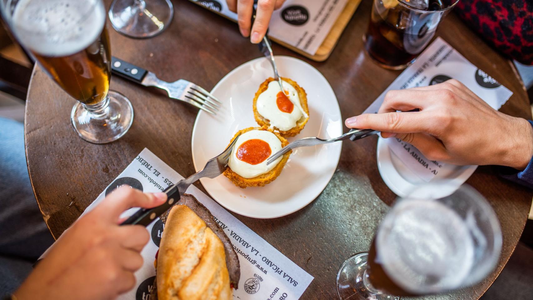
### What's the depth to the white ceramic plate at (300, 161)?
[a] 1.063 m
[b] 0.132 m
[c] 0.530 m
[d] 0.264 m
c

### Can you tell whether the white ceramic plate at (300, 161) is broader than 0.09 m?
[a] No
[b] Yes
b

